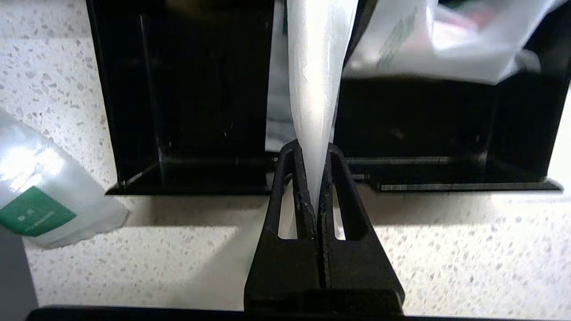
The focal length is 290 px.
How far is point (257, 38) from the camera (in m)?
0.16
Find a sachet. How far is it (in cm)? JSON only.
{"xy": [40, 209], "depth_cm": 16.4}
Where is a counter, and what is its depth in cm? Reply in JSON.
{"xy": [133, 259], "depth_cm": 20.5}
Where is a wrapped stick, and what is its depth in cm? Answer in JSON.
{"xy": [319, 89], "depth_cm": 11.7}
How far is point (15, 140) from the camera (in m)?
0.16
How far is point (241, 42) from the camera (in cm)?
15.7
